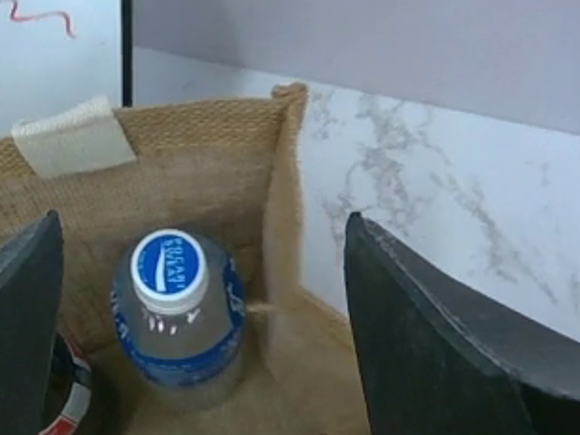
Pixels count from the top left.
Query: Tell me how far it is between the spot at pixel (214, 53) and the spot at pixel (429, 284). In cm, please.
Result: 47.3cm
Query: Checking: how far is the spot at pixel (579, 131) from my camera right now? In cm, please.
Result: 56.7cm
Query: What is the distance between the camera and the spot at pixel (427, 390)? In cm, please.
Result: 9.9cm
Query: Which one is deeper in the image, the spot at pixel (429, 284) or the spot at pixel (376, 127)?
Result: the spot at pixel (376, 127)
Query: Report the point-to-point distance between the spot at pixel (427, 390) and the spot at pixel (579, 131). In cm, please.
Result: 51.5cm
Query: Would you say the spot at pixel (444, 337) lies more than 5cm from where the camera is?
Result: yes
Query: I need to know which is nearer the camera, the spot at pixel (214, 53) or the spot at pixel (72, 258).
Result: the spot at pixel (72, 258)
